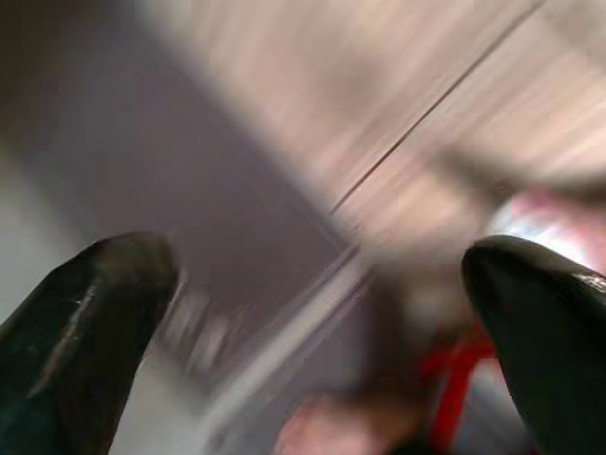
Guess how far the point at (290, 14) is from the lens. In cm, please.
51.6 cm

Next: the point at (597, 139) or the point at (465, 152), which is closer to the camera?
the point at (597, 139)

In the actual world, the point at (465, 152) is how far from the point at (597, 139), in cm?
11.5 cm

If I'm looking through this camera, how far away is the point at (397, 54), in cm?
46.5 cm

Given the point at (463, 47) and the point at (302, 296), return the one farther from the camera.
the point at (302, 296)

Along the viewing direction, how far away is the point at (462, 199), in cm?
52.0 cm

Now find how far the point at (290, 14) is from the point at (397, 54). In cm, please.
13.5 cm

